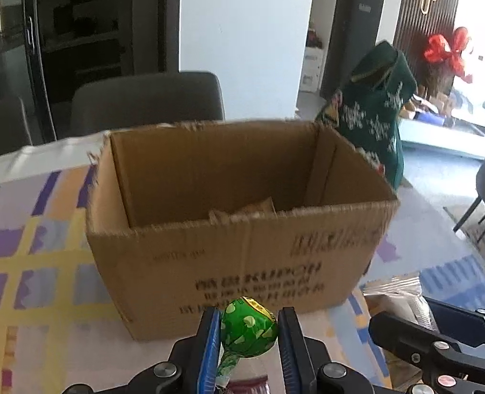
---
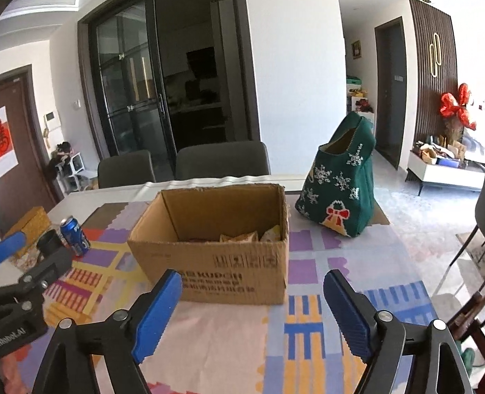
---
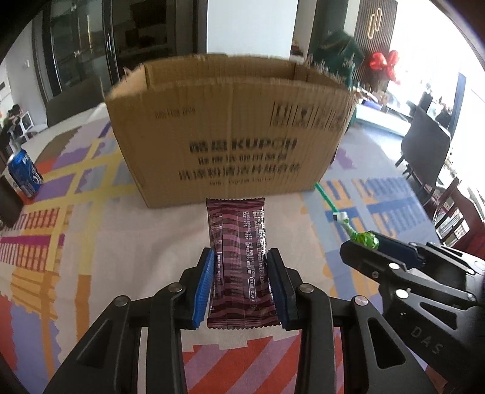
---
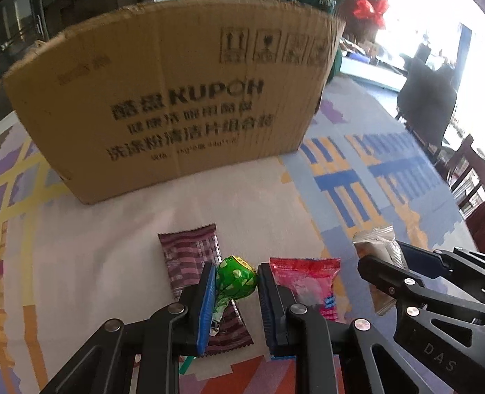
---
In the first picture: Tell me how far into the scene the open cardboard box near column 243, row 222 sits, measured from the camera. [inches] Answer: 7.0
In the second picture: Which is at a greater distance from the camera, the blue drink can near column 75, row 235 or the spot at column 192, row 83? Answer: spot at column 192, row 83
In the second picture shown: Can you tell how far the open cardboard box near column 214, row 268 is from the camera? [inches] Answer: 10.9
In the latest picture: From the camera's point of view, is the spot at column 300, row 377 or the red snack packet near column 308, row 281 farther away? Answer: red snack packet near column 308, row 281
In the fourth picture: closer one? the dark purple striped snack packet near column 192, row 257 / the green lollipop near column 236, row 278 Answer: green lollipop
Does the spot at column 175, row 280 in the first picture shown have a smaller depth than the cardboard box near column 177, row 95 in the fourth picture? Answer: nope
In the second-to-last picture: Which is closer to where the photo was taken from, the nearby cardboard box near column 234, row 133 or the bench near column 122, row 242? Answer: nearby cardboard box
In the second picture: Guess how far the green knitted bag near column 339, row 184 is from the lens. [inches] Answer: 15.6
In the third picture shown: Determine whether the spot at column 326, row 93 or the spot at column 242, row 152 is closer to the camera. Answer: spot at column 326, row 93
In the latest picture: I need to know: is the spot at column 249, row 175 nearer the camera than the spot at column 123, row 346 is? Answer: nope
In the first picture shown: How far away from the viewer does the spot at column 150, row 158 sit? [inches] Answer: 11.5
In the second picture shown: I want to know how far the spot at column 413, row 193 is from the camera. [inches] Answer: 70.5
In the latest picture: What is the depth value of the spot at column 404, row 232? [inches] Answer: 7.3
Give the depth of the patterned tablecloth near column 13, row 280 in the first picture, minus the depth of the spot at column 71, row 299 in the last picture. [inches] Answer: 6.6
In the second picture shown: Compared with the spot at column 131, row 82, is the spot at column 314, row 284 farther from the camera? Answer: nope
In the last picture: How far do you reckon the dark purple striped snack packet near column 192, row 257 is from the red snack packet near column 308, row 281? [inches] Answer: 3.3
